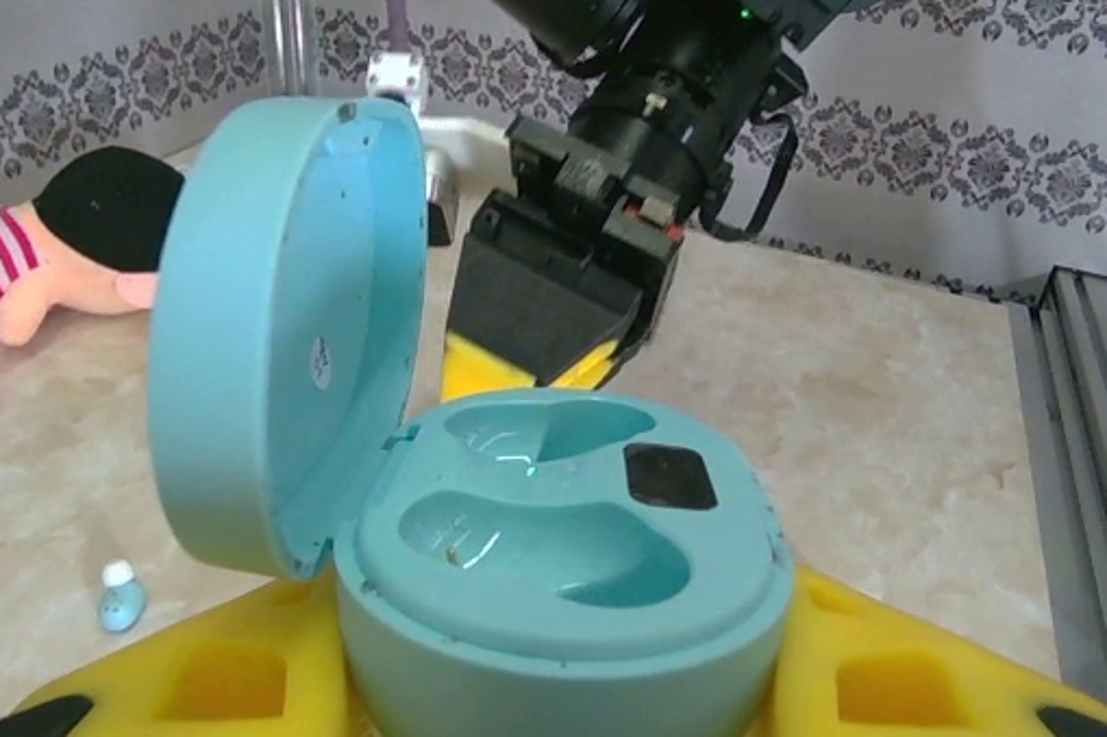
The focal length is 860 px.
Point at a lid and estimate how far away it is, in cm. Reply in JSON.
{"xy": [259, 479], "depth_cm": 5.7}
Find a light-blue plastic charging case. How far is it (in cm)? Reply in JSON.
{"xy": [564, 635], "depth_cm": 5.8}
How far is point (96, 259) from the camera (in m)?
0.50
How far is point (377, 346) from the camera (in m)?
0.10
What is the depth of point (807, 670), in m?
0.07
